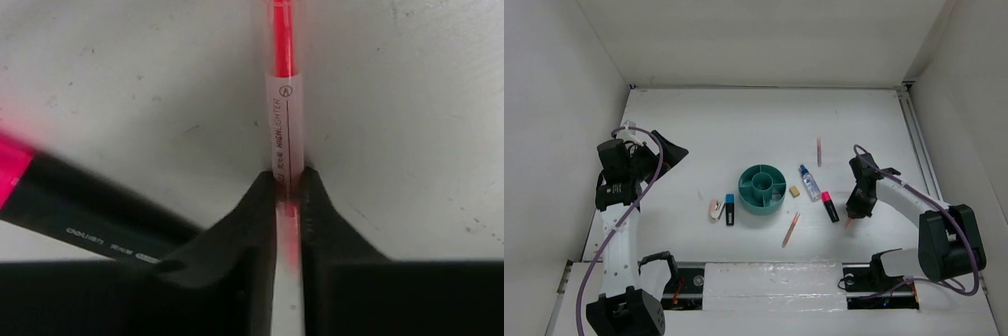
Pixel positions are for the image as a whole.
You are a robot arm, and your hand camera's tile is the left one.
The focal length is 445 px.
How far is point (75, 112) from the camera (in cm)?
13.2
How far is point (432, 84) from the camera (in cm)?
12.5
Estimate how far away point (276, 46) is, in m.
0.114
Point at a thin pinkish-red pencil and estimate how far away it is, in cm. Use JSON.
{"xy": [283, 65], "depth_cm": 11.6}
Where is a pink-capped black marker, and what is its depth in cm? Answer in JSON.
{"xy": [14, 176], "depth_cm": 13.3}
